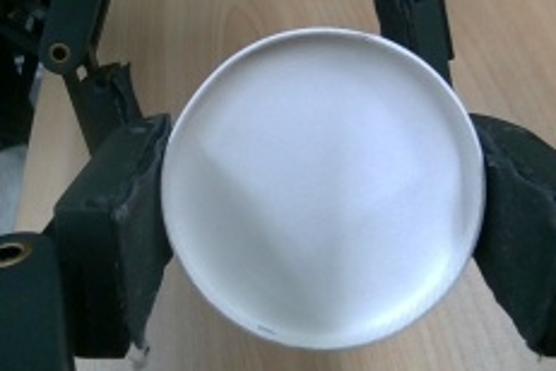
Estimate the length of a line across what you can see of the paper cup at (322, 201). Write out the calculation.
Physical size ~ 5.2 cm
Edge pixels: (322, 30), (322, 348)
Apparent size = 348 - 30 = 318 px
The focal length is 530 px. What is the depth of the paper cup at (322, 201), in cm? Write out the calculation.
Distance from the camera = focal length * physical size / apparent size = 530 * 5.2 / 318 = 8.7 cm
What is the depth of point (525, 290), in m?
0.077
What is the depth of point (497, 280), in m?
0.085
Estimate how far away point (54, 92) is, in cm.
31.5
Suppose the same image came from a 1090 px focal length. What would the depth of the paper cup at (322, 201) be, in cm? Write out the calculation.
Distance from the camera = focal length * physical size / apparent size = 1090 * 5.2 / 318 = 17.8 cm
